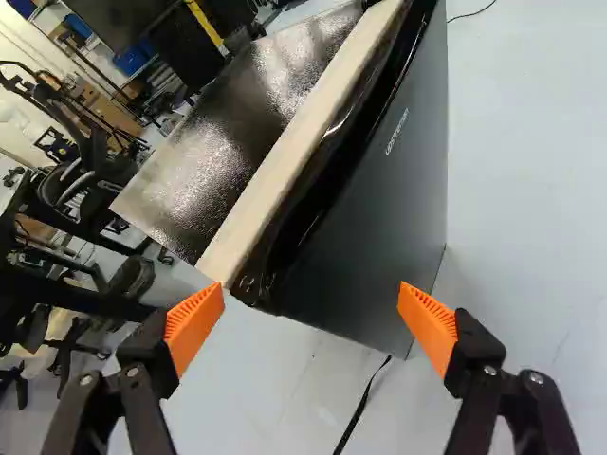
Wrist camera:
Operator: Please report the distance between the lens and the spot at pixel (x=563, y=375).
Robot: 580 millimetres
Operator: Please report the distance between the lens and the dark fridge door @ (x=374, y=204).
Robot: 250 millimetres
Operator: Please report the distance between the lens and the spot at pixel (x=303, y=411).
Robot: 804 millimetres
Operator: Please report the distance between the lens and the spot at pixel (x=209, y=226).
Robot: 213 millimetres
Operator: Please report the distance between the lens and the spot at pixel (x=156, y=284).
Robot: 1099 millimetres
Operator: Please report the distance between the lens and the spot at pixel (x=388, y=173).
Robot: 259 millimetres
